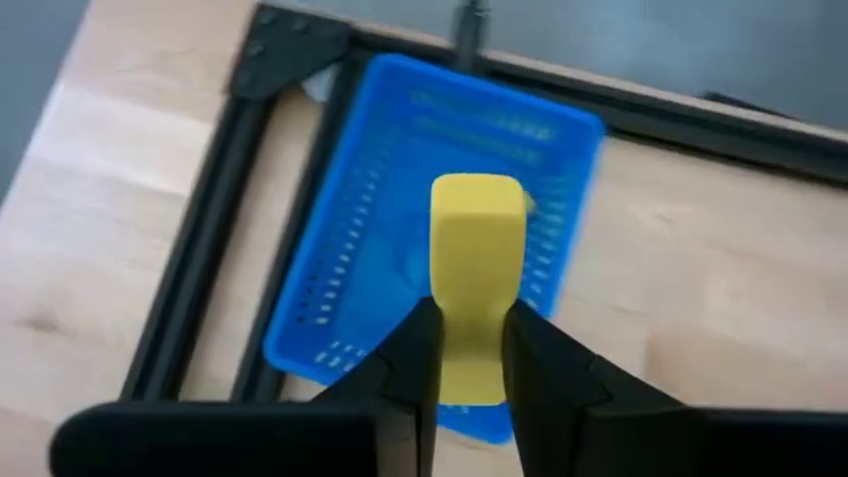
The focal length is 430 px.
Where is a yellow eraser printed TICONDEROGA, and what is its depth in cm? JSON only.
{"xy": [478, 204], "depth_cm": 8.8}
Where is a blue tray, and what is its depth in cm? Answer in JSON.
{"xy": [440, 123], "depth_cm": 24.3}
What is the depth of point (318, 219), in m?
0.193
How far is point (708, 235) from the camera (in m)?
0.251
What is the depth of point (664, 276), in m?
0.247
